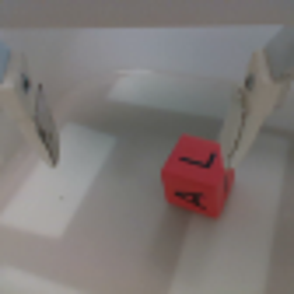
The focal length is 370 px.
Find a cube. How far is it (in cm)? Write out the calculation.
Pixel: (194, 176)
Edge pixels: (185, 204), (213, 140)
Span in pixels = √((213 - 185)² + (204 - 140)²) = 70 px
Physical span ≈ 4.2 cm
Distance = focal length × physical span / span in pixels = 370 × 4.2 / 70 = 22.2 cm
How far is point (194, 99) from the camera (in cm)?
29.9
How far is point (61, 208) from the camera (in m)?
0.247
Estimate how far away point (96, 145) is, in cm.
28.1
